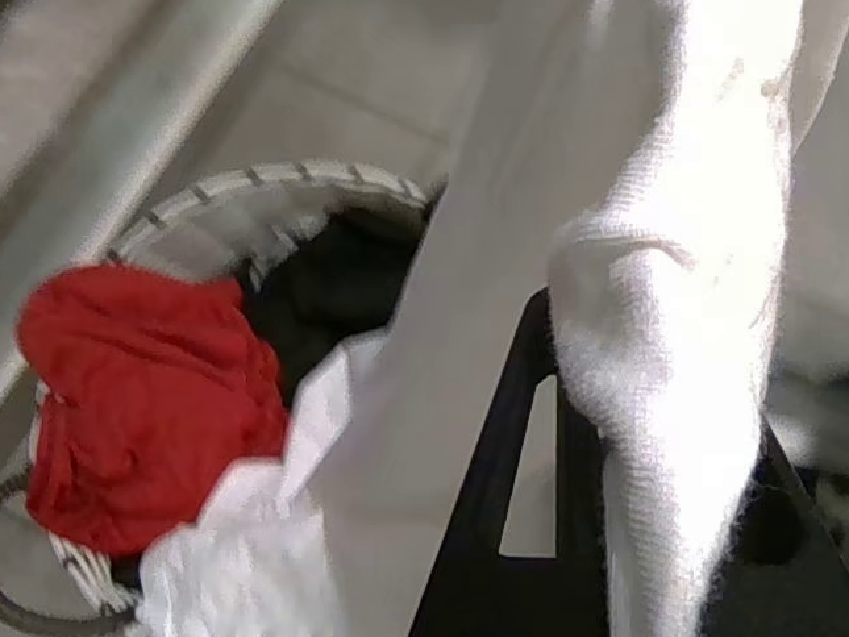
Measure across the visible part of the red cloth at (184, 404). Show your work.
True size ≈ 16.6 cm
Endpoints: (39, 414), (280, 399)
Size in the image = √((280 - 39)² + (414 - 399)²) = 241 px
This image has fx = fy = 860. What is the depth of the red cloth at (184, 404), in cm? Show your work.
Depth = focal length · true size / size in the image = 860 · 16.6 / 241 = 59.2 cm
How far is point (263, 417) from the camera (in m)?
0.589
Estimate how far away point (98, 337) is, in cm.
56.4
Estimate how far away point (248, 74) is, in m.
1.034
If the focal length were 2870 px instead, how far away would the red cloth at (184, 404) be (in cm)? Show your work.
Depth = focal length · true size / size in the image = 2870 · 16.6 / 241 = 197.7 cm
